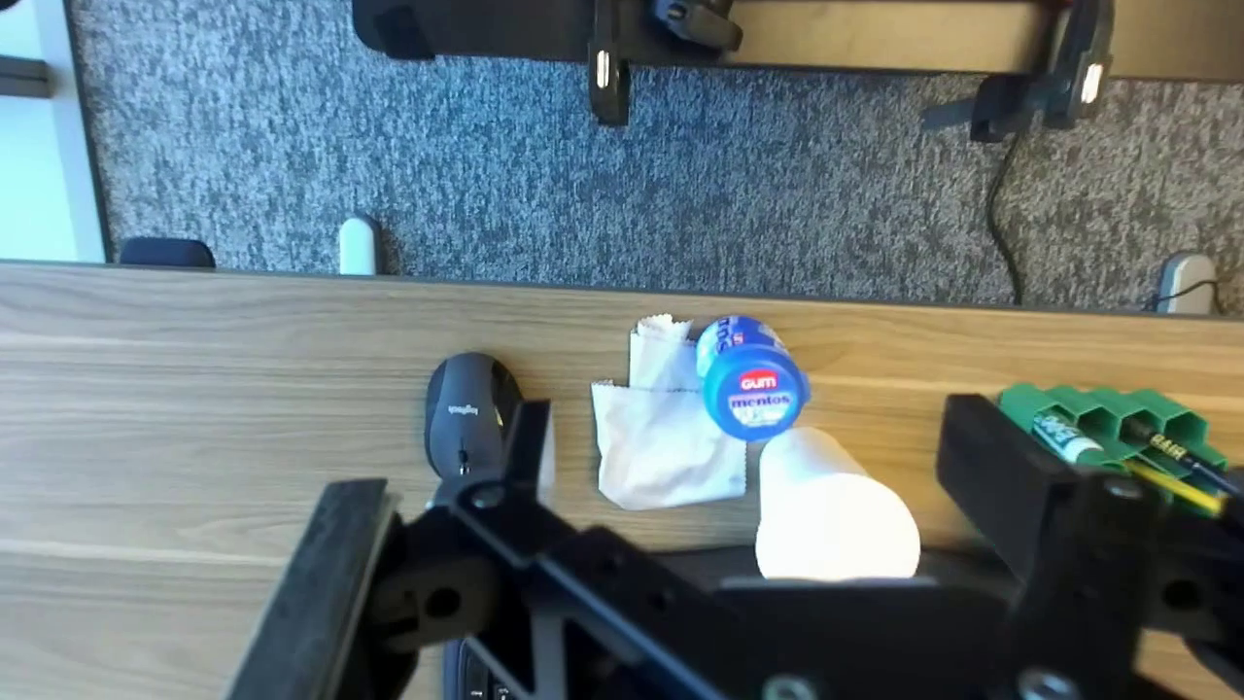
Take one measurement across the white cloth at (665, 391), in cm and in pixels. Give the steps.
Physical size: about 13.6 cm
Endpoints: (660, 315), (674, 505)
Size in the image = sqrt((674 - 660)^2 + (505 - 315)^2) = 191 px
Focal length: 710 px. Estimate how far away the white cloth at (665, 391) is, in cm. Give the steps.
Distance = focal length * physical size / size in the image = 710 * 13.6 / 191 = 50.6 cm
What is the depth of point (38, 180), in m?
1.221
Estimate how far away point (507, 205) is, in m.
1.208
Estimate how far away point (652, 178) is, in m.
1.172
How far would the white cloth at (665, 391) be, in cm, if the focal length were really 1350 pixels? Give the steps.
Distance = focal length * physical size / size in the image = 1350 * 13.6 / 191 = 96.1 cm
